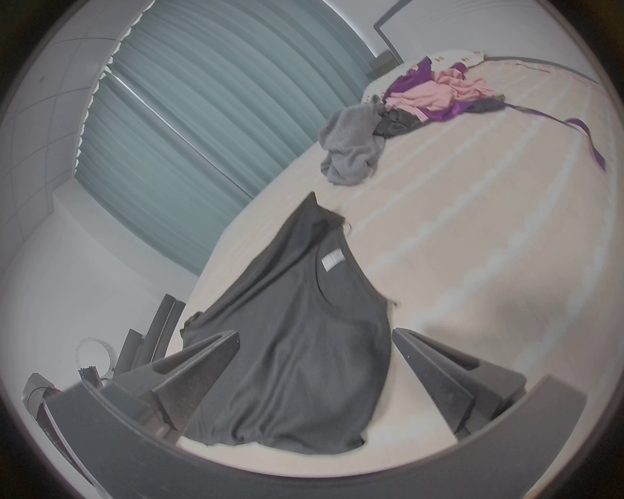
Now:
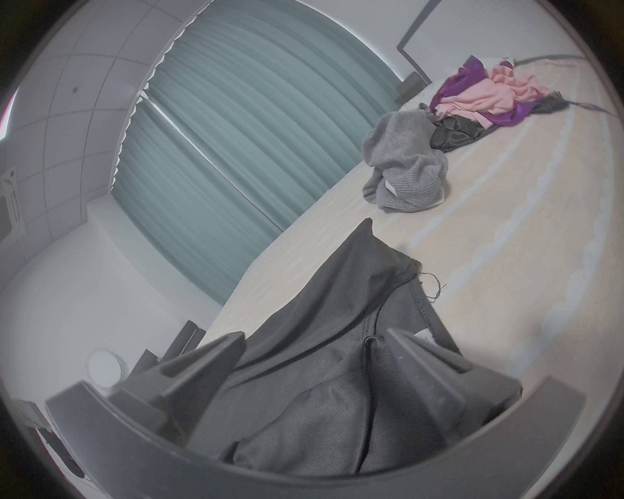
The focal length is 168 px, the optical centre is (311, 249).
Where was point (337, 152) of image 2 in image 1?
[306, 122]
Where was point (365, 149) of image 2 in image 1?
[321, 136]
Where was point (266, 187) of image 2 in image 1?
[235, 156]
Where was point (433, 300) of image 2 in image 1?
[346, 237]
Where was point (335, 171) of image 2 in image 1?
[303, 140]
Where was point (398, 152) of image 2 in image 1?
[340, 144]
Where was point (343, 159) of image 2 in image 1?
[311, 129]
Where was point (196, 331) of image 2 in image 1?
[175, 304]
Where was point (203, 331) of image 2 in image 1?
[182, 303]
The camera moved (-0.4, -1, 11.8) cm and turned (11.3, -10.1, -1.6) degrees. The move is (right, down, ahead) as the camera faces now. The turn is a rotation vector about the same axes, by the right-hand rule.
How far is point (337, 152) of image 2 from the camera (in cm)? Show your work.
In image 1: (306, 122)
Lens distortion: too large to triangulate
Depth ≈ 125.5 cm
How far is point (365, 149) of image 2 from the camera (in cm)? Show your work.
In image 1: (321, 136)
Lens distortion: too large to triangulate
Depth ≈ 27.5 cm
